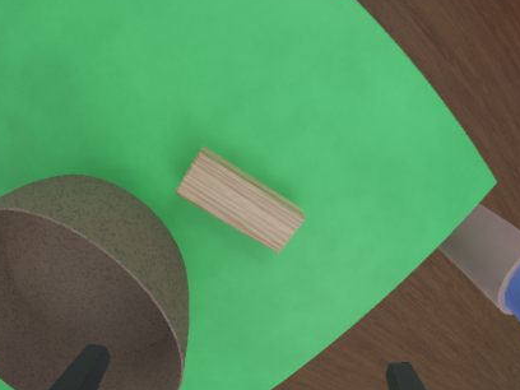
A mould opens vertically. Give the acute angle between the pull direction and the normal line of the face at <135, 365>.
Approximately 82 deg.

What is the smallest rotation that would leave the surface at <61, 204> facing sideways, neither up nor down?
Approximately 1 deg.

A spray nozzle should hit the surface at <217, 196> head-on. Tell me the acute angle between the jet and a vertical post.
Approximately 0 deg.

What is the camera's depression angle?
Approximately 70 deg.

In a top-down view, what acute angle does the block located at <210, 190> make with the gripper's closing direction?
Approximately 34 deg.

